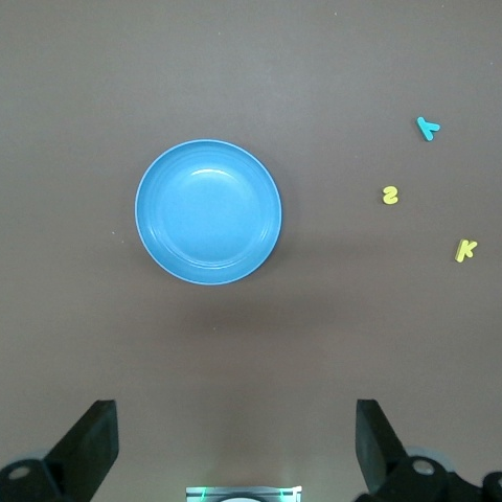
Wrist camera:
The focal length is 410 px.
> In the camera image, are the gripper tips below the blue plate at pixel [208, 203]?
Yes.
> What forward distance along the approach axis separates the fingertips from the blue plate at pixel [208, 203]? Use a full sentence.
Looking down the gripper's axis, the fingertips are behind the blue plate at pixel [208, 203] by 40.7 centimeters.
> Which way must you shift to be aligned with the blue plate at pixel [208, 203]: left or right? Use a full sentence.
With the gripper as reference, the blue plate at pixel [208, 203] sits to the left.
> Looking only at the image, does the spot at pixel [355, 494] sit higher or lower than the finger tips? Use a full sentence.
In the image, the spot at pixel [355, 494] appears lower than the finger tips.
